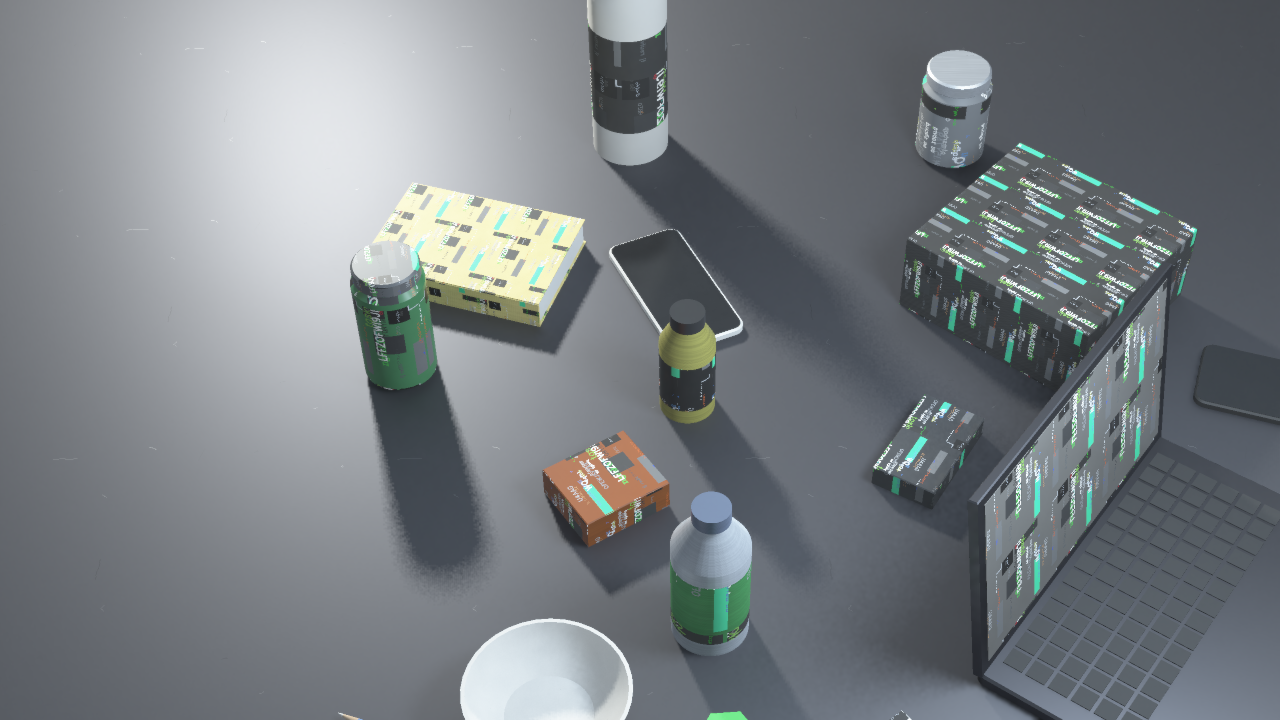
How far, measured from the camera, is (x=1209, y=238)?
1.714 meters

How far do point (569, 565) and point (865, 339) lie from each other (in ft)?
1.196

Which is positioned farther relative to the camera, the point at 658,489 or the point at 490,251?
the point at 490,251

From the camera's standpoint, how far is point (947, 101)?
1733mm

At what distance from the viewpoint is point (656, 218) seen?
5.738ft

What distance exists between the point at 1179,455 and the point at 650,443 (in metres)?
0.445

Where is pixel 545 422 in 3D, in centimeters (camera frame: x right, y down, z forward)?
(-8.2, 5.4, 156.3)

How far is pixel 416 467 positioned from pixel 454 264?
0.226m

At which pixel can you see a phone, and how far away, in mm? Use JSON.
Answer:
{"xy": [671, 279], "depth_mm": 1676}

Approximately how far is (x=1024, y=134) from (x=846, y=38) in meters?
0.239

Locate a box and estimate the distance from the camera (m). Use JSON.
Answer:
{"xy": [1039, 262], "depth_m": 1.575}

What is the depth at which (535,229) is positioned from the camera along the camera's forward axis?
1.698m

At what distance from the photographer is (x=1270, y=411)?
1.546m

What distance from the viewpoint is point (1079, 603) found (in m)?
1.402

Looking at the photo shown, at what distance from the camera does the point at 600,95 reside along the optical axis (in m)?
1.759

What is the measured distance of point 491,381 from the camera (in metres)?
1.599

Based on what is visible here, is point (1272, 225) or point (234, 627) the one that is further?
point (1272, 225)

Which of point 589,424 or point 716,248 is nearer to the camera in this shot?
point 589,424

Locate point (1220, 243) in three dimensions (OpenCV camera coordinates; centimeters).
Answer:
(55.2, -11.1, 170.9)
